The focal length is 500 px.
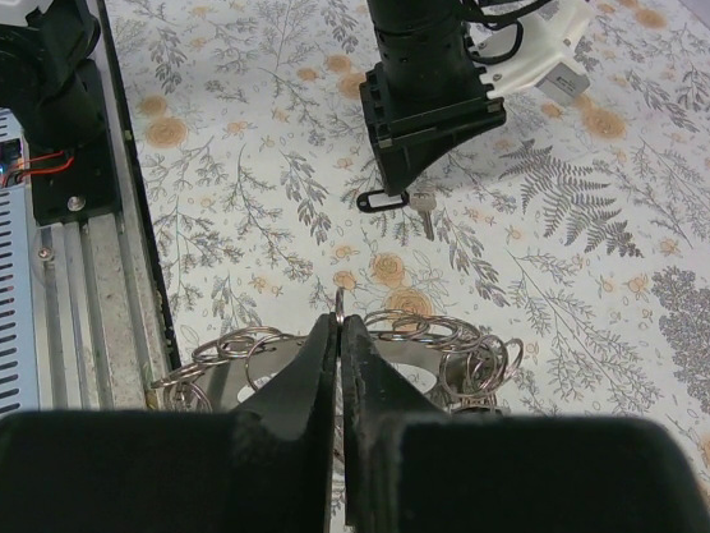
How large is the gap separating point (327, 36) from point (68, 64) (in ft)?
0.948

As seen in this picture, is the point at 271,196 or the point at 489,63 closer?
the point at 489,63

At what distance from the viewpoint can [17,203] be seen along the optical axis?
0.426 meters

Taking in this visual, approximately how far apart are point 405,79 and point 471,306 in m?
0.185

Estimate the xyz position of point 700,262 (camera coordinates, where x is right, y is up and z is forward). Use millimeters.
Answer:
(310, 4, 450)

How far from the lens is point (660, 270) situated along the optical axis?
1.451 ft

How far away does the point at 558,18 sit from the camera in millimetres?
342

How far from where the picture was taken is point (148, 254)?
419 mm

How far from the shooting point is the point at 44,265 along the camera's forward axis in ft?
1.314

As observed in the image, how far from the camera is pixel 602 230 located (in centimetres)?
45.9

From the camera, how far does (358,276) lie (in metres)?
0.417

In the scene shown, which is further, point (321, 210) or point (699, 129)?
point (699, 129)

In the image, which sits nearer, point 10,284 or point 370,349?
point 370,349

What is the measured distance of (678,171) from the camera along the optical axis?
19.77 inches

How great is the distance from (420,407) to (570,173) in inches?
18.49

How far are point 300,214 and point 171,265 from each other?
4.64 inches

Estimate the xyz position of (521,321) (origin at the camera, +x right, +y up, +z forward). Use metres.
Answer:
(0.135, -0.044, 0.408)

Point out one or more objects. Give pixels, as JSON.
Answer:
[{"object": "keyring", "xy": [442, 334]}]
